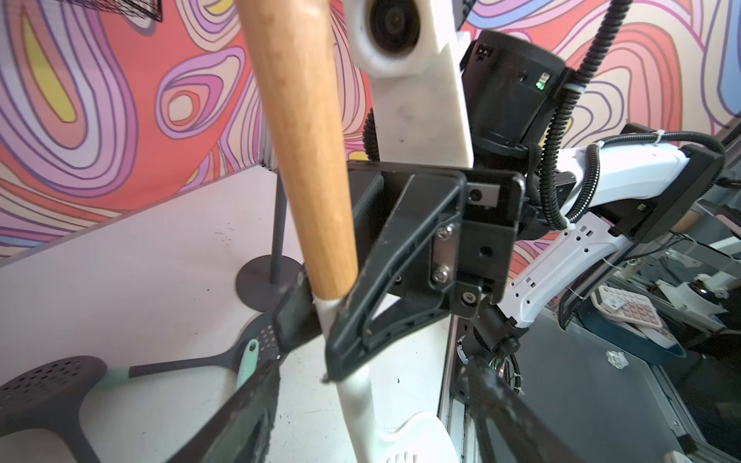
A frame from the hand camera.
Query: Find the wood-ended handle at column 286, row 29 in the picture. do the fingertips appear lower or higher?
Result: The fingertips are lower in the picture.
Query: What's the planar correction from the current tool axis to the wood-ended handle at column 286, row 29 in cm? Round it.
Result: Move 2 centimetres to the left and 10 centimetres up to align with the wood-ended handle at column 286, row 29.
